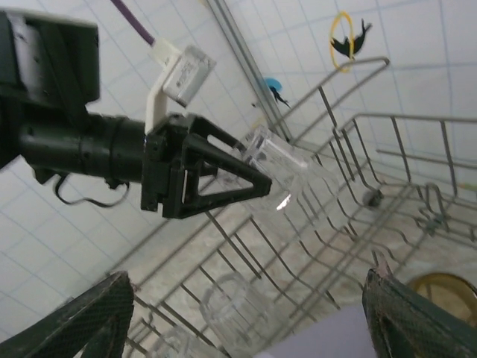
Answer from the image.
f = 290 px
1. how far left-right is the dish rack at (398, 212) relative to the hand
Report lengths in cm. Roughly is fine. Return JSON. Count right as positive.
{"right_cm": 24}
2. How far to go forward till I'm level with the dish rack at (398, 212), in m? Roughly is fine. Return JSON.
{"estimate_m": 0.32}
